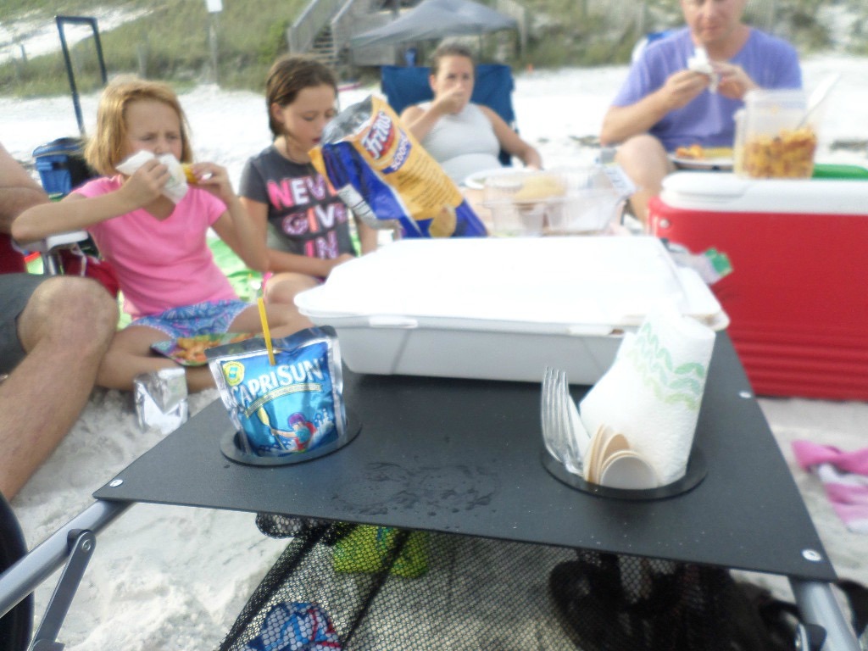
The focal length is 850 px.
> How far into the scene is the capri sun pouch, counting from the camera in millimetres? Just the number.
656
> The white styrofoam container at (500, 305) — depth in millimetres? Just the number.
732
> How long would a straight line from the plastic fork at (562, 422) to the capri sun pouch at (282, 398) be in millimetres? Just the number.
215
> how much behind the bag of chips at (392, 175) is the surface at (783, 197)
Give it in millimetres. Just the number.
207
